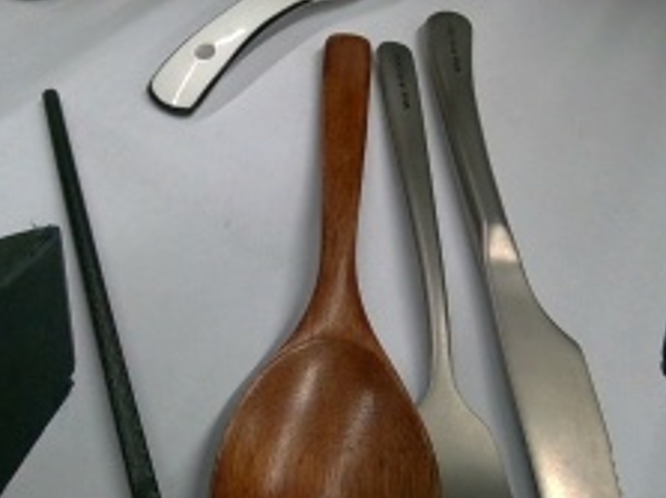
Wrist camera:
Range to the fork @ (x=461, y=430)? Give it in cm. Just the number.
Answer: 14.2
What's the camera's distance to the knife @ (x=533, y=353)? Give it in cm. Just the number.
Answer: 15.6
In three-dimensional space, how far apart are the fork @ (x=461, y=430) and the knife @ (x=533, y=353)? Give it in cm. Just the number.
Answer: 2.8
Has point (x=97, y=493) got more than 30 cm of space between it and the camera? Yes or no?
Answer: No.
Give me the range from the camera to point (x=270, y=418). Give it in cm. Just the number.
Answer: 12.4
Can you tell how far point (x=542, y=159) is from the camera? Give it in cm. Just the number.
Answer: 20.7
